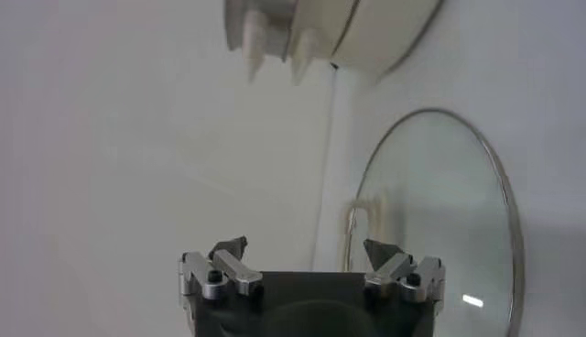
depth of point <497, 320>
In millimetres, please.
Somewhere near 202 millimetres.
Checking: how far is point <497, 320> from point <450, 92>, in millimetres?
approx 193 millimetres
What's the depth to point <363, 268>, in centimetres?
Estimated at 41.5 centimetres.
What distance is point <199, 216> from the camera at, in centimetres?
Point <199, 216> sits about 64.1 centimetres away.
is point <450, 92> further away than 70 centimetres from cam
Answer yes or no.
No
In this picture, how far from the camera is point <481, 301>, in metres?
The camera is 0.216 metres from point <481, 301>.
